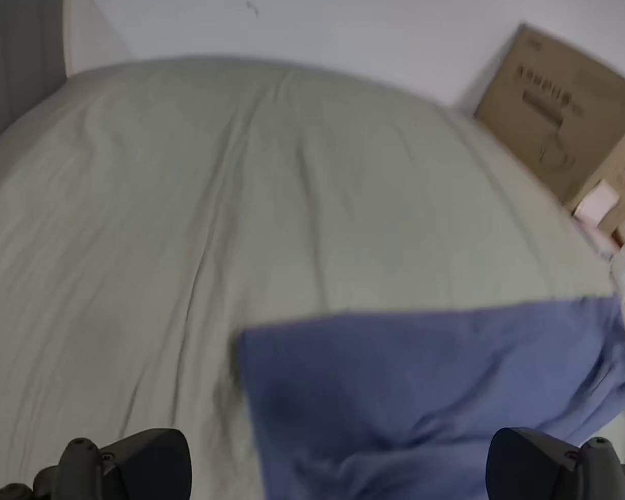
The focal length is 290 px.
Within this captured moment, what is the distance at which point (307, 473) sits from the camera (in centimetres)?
14.1

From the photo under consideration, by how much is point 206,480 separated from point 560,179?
42.03 inches

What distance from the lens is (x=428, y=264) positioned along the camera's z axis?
299 millimetres

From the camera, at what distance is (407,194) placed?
0.39 meters

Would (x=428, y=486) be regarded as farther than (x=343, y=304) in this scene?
No

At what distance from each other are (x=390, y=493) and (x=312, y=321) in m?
0.14

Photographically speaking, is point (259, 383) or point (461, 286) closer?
point (259, 383)

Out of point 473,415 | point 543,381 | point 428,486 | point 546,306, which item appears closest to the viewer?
point 428,486

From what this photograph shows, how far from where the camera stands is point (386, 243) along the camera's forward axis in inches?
11.93

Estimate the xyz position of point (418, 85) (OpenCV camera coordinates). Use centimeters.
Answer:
(37.6, -63.8, 95.2)

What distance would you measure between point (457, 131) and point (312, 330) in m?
0.78

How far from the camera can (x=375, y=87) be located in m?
0.82

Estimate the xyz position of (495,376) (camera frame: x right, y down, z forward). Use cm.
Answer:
(17.0, 11.2, 21.5)

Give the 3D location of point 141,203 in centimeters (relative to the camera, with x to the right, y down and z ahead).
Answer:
(-17.6, -5.4, 26.9)

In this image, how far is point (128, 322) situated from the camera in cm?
18.6

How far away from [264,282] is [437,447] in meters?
0.19

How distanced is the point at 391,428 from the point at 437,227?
0.26m

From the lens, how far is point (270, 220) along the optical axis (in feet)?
0.94

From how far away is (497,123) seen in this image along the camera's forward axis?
929mm

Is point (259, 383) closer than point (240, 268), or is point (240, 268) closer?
point (259, 383)

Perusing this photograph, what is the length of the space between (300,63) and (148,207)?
32.14 inches

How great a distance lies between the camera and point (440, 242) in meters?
0.33

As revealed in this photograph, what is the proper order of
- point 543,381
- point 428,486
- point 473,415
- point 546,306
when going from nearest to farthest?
point 428,486
point 473,415
point 543,381
point 546,306
